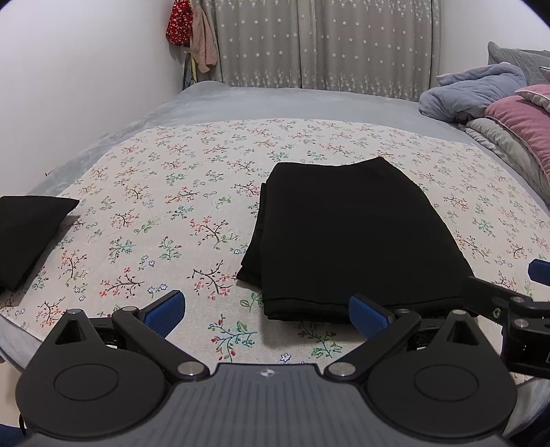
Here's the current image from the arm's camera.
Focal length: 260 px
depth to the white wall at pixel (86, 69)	996 mm
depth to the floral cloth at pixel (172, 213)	356 mm
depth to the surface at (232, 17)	1663 mm
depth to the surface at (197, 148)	555 mm
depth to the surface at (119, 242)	309 mm
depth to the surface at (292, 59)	1845 mm
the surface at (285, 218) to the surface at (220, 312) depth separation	60 mm
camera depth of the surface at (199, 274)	263 mm
